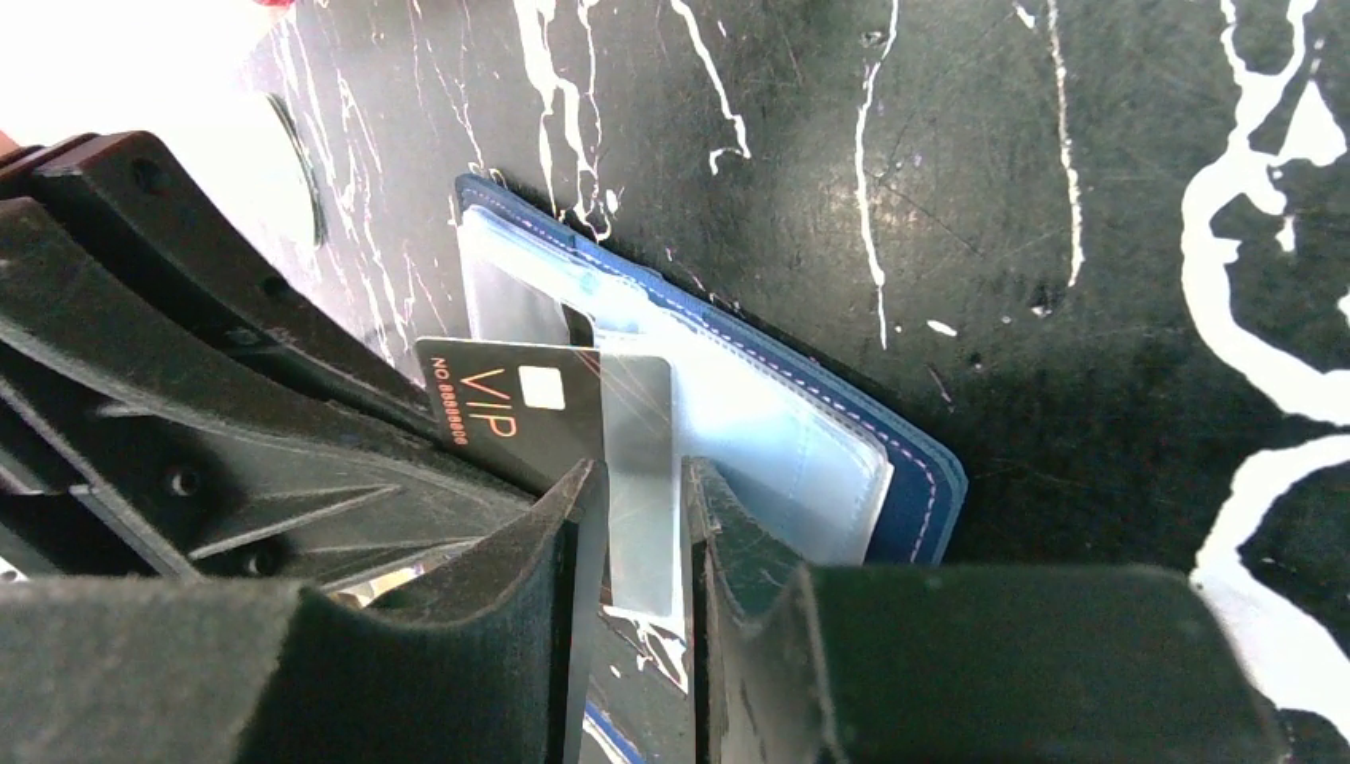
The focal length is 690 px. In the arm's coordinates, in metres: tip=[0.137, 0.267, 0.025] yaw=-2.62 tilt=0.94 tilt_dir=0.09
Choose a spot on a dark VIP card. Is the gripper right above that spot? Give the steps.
Dark VIP card: pixel (513, 393)
Going straight down, the gripper lands at: (659, 461)
Error right in the picture: about -0.023 m
Error up in the picture: about 0.014 m
Picture right, in the arm's axes = (cos(yaw), sin(yaw)) = (cos(-2.62), sin(-2.62)) = (-0.867, -0.498)
Picture up, in the arm's axes = (-sin(yaw), cos(yaw)) = (0.498, -0.867)
Move = error right * picture right + error up * picture up = -0.023 * (-0.867, -0.498) + 0.014 * (0.498, -0.867) = (0.027, -0.001) m
Goal = tip + move = (0.137, 0.267) + (0.027, -0.001) = (0.164, 0.266) m
Distance to move = sqrt(0.027^2 + (-0.001)^2) = 0.027 m
Lined up (within 0.02 m)? 0.027 >= 0.02, so no
